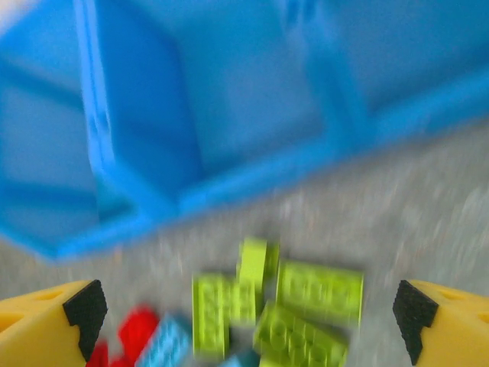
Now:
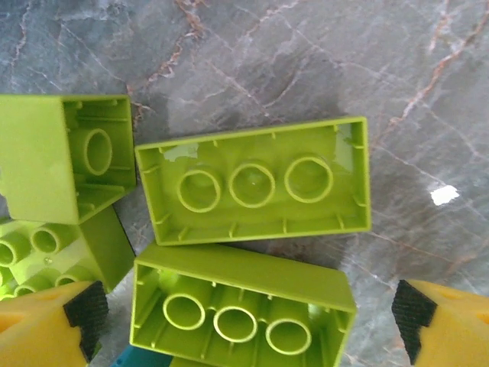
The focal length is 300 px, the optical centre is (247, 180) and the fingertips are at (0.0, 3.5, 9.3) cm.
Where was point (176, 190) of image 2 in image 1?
[288, 283]
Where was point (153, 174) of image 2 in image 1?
[282, 274]
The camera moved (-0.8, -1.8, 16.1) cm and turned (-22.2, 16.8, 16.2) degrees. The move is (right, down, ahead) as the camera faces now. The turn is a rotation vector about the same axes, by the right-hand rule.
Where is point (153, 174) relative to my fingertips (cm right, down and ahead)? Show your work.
Same point in image 1: (282, 274)
Lens distortion: small
Without the rotation = (282, 274) rotated by (22.2, -16.8, -16.2) degrees = (202, 155)
Parallax in x = 202 − 153 = 49 px
Pixels from centre = 202 − 247 = -45 px
Depth = (focal length × move right − pixels from centre × move ahead) ÷ parallax = (300 × (-0.8) − (-45) × 16.1) ÷ 49 = (-240 − (-724.5)) ÷ 49 = 484.5 ÷ 49 = 9.9 cm
Right of the camera = (x − centre x) × depth ÷ focal length = (153 − 247) × 9.9 ÷ 300 = -3.1 cm
Down from the camera = (y − centre y) × depth ÷ focal length = (174 − 180) × 9.9 ÷ 300 = -0.2 cm
Offset = (right, down, depth) − fingertips = (-3.1, -0.2, 9.9) − (0.0, 3.5, 9.3) = (-3.1, -3.7, 0.6) cm
Would the fingertips close on that exact spot? no
